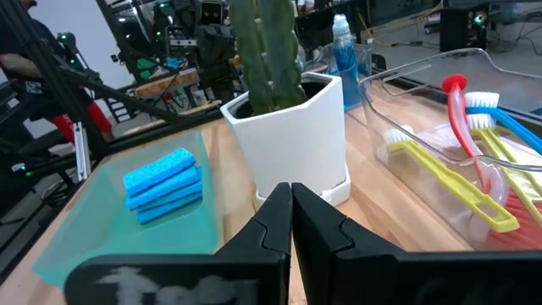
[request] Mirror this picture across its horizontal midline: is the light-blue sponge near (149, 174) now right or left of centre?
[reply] left
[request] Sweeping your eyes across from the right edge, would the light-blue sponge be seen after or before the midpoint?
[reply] after
